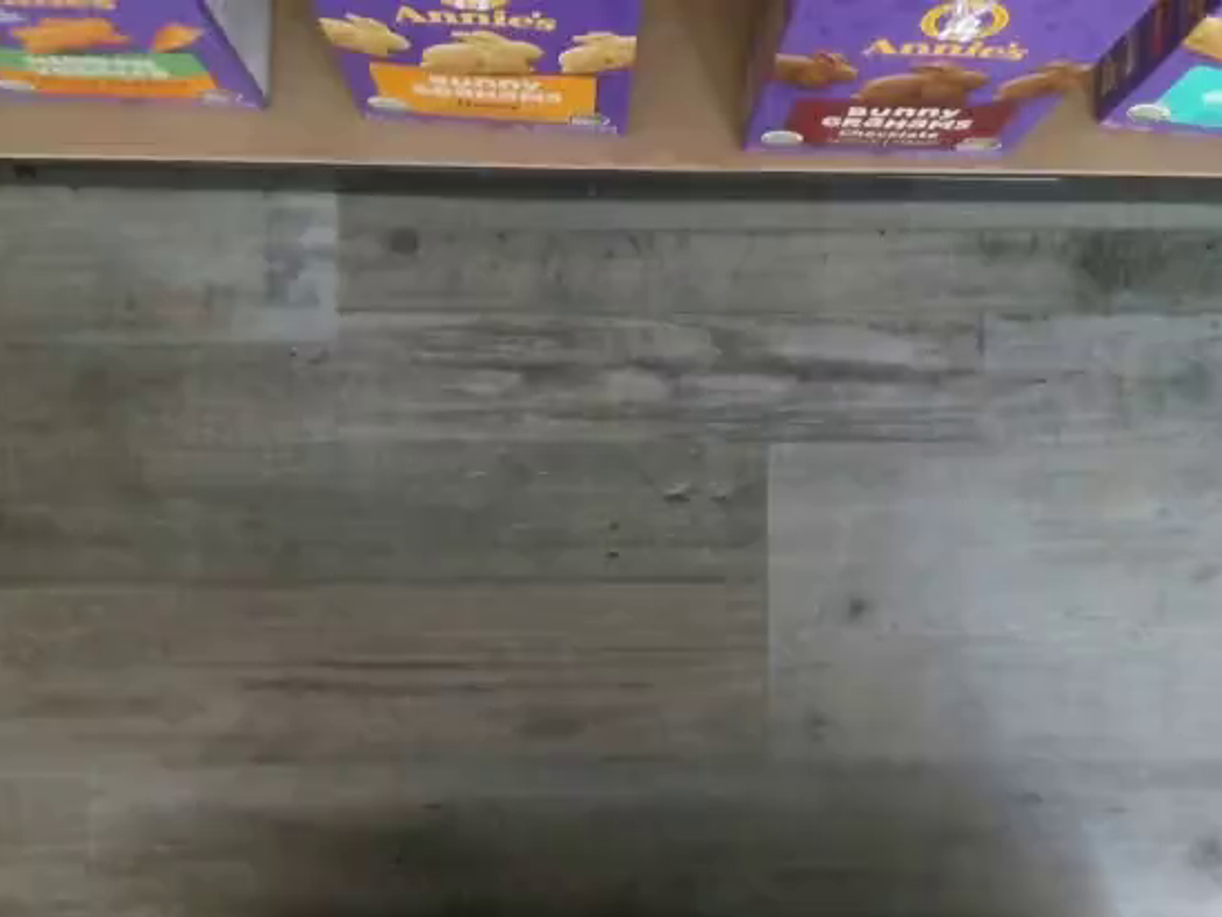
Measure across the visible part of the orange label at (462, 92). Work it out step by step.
True span ≈ 10.5 cm
Endpoints: (378, 87), (595, 101)
Apparent span = √((595 - 378)² + (101 - 87)²) = 217 px
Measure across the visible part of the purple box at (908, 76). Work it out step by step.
True span ≈ 14.6 cm
Endpoints: (755, 76), (1089, 76)
Apparent span = 1089 - 755 = 334 px
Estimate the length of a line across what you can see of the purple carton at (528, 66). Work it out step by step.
True span ≈ 13.5 cm
Endpoints: (343, 66), (631, 66)
Apparent span = 631 - 343 = 288 px
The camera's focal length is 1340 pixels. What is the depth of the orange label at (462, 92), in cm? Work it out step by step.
Depth = focal length × true span / apparent span = 1340 × 10.5 / 217 = 64.8 cm
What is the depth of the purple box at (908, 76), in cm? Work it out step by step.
Depth = focal length × true span / apparent span = 1340 × 14.6 / 334 = 58.6 cm
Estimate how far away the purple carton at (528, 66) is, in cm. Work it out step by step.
Depth = focal length × true span / apparent span = 1340 × 13.5 / 288 = 62.8 cm
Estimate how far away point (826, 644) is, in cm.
77.1
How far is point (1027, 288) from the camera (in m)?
0.778
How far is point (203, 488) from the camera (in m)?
0.765
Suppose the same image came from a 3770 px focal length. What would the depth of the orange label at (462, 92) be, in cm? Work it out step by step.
Depth = focal length × true span / apparent span = 3770 × 10.5 / 217 = 182.4 cm
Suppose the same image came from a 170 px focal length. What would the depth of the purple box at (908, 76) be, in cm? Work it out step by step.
Depth = focal length × true span / apparent span = 170 × 14.6 / 334 = 7.4 cm
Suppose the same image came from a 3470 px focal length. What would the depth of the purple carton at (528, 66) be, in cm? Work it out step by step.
Depth = focal length × true span / apparent span = 3470 × 13.5 / 288 = 162.7 cm
